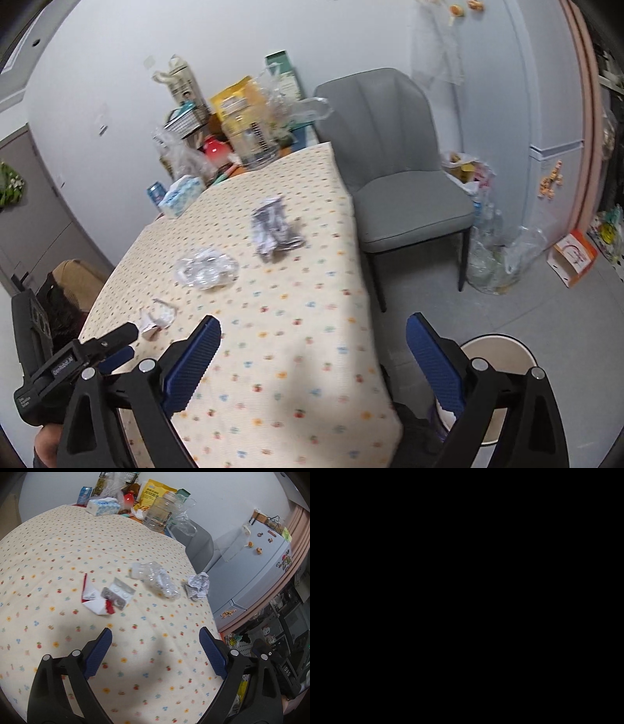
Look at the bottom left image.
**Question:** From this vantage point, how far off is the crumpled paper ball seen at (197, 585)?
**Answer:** 275mm.

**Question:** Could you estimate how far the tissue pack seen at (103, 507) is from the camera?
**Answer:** 347mm.

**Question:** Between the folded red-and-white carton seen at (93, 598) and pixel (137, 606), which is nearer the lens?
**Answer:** The folded red-and-white carton seen at (93, 598).

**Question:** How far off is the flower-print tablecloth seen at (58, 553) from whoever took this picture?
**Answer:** 171mm.

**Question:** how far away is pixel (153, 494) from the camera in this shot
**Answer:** 550mm.

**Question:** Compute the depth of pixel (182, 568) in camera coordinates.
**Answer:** 386mm.

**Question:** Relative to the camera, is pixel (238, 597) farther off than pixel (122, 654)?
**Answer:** Yes.

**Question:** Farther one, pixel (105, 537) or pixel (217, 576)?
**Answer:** Pixel (217, 576).

